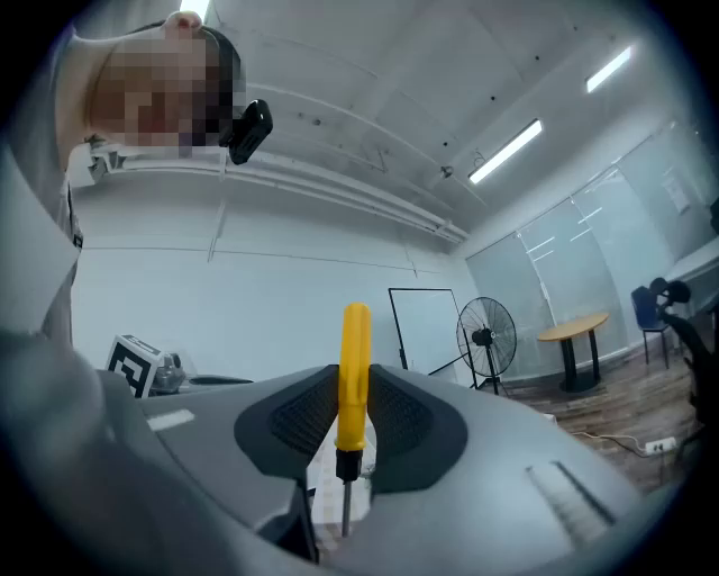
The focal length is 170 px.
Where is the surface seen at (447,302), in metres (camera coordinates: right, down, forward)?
(1.107, 0.217, 1.979)

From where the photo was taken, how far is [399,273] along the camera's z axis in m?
2.180

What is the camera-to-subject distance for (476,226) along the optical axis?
8.640 ft

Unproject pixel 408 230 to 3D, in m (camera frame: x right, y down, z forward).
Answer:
(0.839, -0.928, 2.757)

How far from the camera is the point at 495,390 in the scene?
4.032ft

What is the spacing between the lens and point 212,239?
1212 millimetres

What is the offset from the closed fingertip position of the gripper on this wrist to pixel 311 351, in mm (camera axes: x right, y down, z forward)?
(-378, 493, 1204)

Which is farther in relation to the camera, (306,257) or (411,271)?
(411,271)

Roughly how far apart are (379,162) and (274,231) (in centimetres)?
186.3

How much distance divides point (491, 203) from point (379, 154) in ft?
6.850

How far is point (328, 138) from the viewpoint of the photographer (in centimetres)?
184.8

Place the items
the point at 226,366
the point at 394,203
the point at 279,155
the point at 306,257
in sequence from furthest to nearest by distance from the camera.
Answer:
the point at 394,203 > the point at 306,257 > the point at 279,155 > the point at 226,366

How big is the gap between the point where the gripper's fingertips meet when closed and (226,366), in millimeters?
1371

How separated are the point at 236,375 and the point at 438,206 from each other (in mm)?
3715

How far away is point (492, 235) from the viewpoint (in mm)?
2397

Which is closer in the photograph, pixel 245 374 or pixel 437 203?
pixel 245 374

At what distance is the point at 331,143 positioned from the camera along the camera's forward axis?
1912 mm

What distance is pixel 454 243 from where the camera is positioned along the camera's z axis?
119.67 inches

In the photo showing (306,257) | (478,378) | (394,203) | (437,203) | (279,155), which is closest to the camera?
(279,155)

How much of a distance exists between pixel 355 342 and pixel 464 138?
320.9 cm

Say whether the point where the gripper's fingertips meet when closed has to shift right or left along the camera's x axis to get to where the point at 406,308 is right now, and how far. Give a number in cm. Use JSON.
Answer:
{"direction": "right", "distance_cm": 45.6}

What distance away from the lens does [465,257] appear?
9.311ft

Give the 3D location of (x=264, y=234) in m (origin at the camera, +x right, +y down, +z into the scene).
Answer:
(-0.919, -0.488, 1.500)

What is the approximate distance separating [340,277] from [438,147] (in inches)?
95.91

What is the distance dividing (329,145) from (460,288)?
299.0 centimetres

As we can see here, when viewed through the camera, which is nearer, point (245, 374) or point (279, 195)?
point (245, 374)

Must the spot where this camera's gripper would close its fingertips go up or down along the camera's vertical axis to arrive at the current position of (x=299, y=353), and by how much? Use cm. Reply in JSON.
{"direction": "down", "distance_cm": 49.6}
